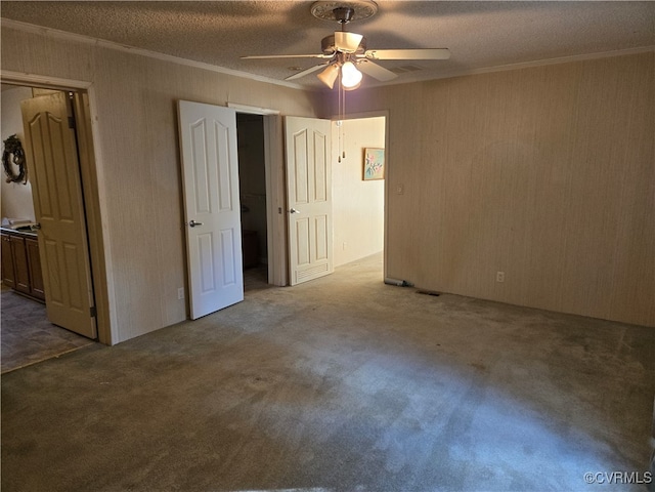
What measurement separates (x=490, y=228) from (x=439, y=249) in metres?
0.64

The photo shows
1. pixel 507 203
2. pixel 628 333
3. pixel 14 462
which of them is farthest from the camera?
pixel 507 203

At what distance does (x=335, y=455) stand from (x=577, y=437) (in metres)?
1.33

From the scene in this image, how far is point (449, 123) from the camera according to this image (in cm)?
474

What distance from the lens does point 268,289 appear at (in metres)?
5.25

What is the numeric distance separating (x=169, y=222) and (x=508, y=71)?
3652 mm

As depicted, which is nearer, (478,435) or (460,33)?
(478,435)

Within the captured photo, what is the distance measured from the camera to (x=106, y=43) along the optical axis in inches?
132

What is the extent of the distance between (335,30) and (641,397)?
317 centimetres

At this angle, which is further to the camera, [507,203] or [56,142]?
[507,203]

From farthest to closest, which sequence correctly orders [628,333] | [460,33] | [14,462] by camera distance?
[628,333] > [460,33] > [14,462]

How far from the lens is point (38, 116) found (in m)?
3.65

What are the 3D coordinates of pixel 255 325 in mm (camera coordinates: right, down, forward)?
(-679, 746, 4016)

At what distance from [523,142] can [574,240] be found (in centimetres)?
109

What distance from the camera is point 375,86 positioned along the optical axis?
516 cm

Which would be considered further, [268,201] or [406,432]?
[268,201]

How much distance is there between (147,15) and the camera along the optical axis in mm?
2783

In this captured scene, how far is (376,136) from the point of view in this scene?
693 cm

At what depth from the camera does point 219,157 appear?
14.0 feet

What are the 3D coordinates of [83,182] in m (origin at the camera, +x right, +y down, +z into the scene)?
(-1.99, -0.51, 3.48)

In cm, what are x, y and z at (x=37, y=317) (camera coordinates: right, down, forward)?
(-294, 72, 432)

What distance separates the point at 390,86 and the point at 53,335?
4.37m

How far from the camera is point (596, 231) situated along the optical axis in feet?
13.3
